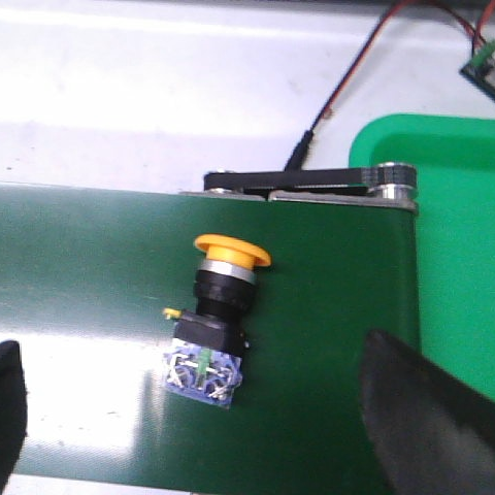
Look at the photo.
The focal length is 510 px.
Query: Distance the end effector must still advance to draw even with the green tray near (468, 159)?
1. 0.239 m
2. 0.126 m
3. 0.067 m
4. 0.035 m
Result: 1
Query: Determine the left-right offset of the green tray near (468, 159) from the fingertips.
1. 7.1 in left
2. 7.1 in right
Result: 2
